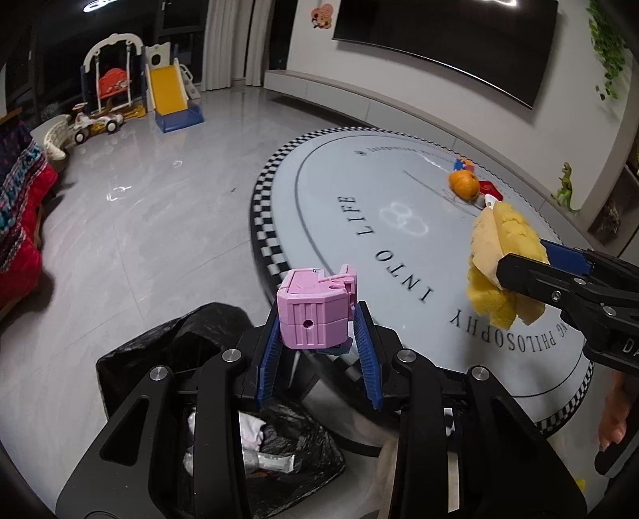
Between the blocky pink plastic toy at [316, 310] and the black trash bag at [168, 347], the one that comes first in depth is the blocky pink plastic toy.
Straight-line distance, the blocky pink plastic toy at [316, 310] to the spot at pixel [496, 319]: 12.2 cm.
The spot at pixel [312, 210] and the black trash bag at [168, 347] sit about 32.3 cm from each other.
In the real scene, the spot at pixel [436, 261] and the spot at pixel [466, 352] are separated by 12.0 cm, point to point.
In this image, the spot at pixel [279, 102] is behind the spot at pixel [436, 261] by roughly 200.0 cm.
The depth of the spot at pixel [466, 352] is 19.8 cm.
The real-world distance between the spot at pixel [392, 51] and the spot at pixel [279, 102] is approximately 138.0 cm.
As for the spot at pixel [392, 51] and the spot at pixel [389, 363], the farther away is the spot at pixel [392, 51].
